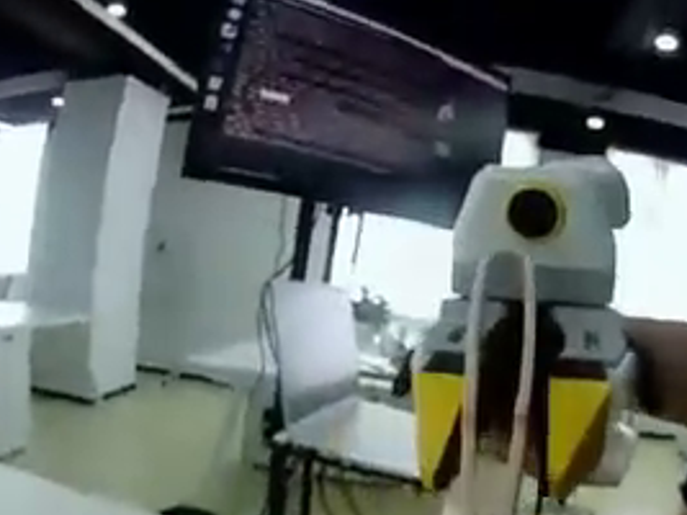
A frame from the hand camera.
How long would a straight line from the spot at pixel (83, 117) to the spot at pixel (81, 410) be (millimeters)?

2244 mm

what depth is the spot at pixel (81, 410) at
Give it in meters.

3.622 m

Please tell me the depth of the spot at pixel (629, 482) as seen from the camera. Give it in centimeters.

313.0 cm

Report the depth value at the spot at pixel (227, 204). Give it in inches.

190.8 in

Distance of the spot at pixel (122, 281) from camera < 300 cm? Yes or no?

no

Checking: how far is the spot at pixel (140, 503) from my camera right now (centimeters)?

232.6 cm

